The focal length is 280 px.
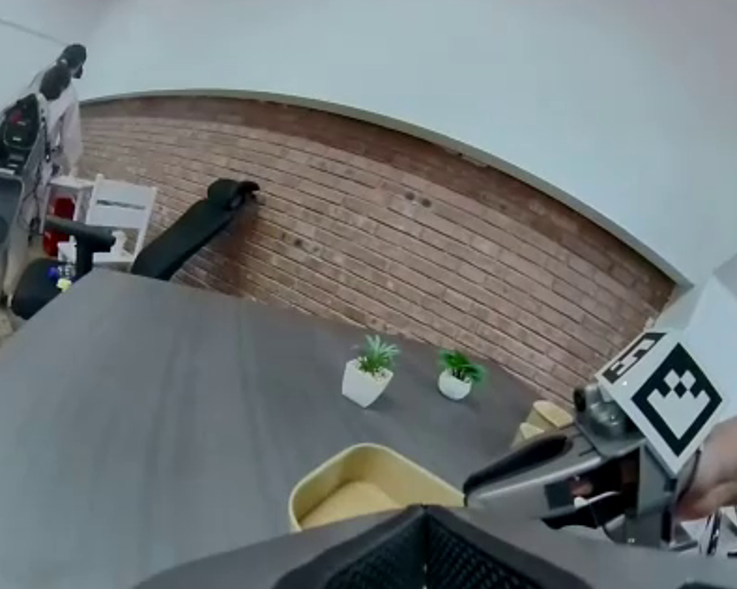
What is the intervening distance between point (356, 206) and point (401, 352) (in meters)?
0.795

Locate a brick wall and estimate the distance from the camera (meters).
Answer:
[382,240], 1.203 meters

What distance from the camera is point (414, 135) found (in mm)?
1118

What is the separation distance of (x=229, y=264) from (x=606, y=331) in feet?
5.897

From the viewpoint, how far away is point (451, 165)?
111.1cm

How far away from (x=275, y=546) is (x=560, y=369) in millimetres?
1223

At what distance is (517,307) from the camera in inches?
40.20

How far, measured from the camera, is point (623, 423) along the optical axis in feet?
0.396

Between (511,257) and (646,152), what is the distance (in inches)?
26.49

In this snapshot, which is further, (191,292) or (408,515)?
(191,292)

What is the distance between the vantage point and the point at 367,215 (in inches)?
48.26

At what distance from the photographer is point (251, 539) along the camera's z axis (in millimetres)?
136

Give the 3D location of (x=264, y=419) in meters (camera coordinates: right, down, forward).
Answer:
(-0.109, 0.121, 0.262)

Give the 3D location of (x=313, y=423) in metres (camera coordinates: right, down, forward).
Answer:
(-0.064, 0.137, 0.286)

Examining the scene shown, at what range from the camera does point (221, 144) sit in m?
1.505

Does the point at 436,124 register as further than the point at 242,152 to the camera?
No

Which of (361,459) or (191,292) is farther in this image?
(191,292)

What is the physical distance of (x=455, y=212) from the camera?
1.105m
